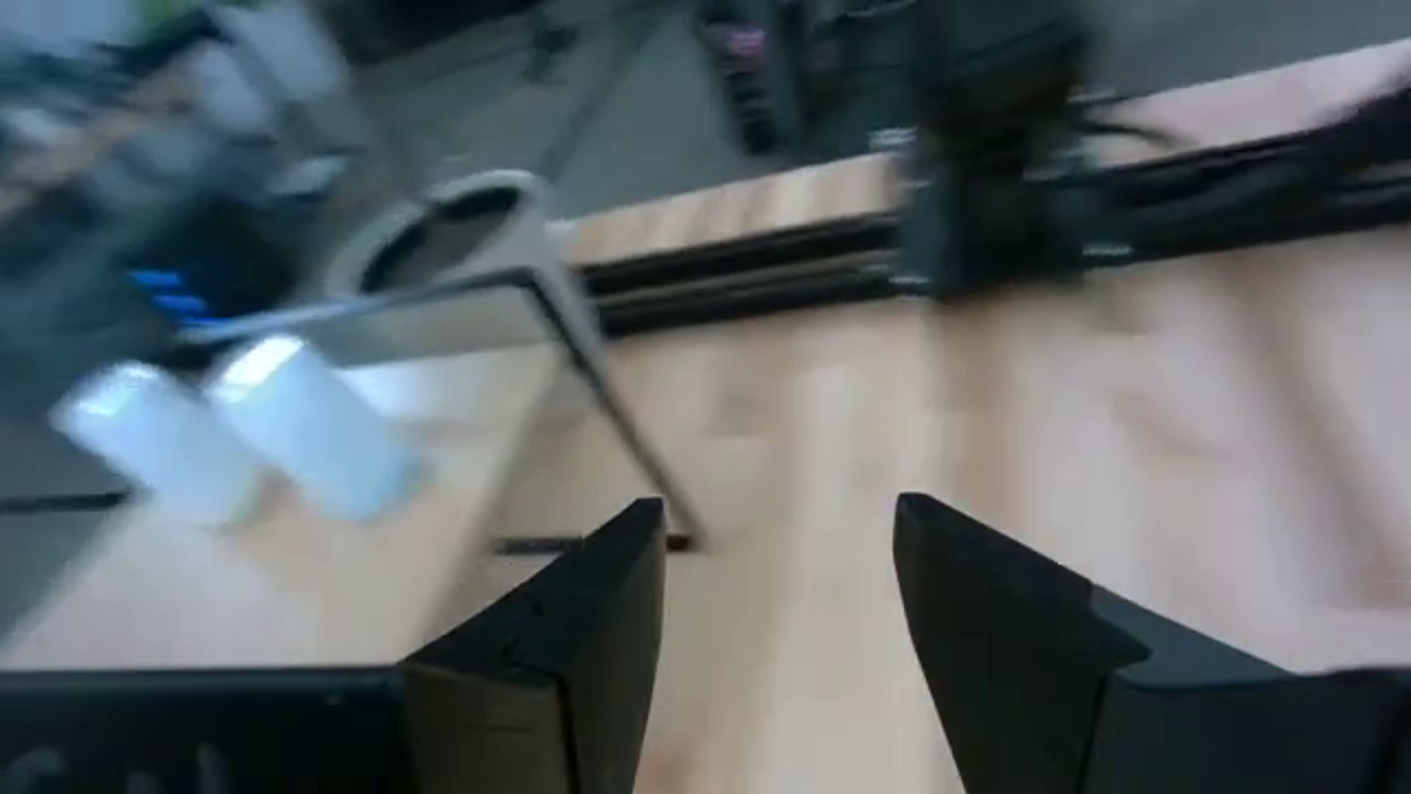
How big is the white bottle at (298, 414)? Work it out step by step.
Actual span ~ 6.7 cm
Edges: (238, 355), (393, 506)
Span in the image = sqrt((393 - 238)**2 + (506 - 355)**2) = 216 px
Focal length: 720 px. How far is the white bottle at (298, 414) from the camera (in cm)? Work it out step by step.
Distance = focal length * actual span / span in the image = 720 * 6.7 / 216 = 22.3 cm
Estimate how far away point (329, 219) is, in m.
2.98
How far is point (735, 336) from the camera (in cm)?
48.6
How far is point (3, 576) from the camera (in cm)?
212.5
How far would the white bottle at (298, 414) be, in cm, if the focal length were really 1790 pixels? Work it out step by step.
Distance = focal length * actual span / span in the image = 1790 * 6.7 / 216 = 55.5 cm
